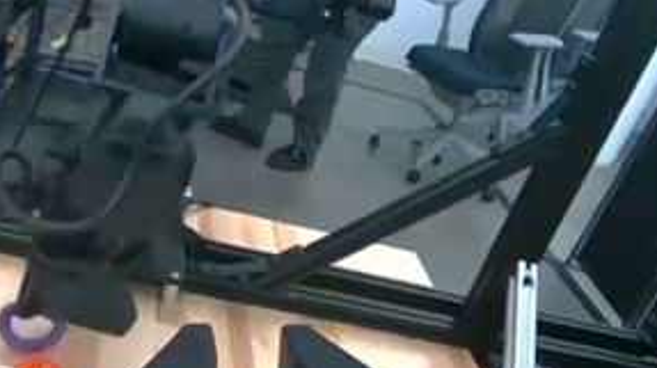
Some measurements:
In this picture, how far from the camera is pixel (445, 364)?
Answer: 0.726 metres
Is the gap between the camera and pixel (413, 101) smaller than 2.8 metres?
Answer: no
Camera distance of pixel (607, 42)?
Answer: 0.653 metres
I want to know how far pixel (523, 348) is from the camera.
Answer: 0.711 metres
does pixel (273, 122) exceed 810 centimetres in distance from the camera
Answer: no
